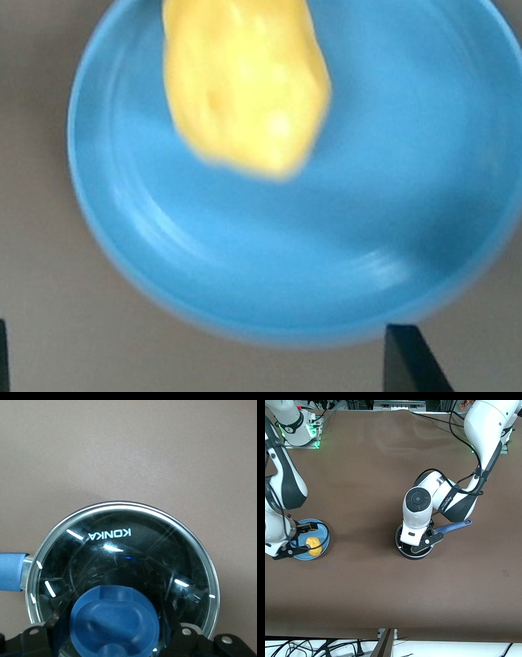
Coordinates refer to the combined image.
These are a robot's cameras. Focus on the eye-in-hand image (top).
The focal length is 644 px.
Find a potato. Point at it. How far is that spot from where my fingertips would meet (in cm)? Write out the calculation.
Where the fingertips would meet: at (202, 338), depth ≈ 16.4 cm
Potato: at (244, 55), depth ≈ 22.2 cm
Forward = object depth − fingertip depth = 22.2 − 16.4 = 5.8 cm
Right of the fingertips ≈ 1.1 cm
Down from the fingertips ≈ -7.6 cm
Straight-line distance = √(forward² + right² + down²) = √(5.8² + 1.1² + (-7.6)²) = 9.6 cm
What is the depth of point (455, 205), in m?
0.285
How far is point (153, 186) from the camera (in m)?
0.290
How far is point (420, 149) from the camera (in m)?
0.279
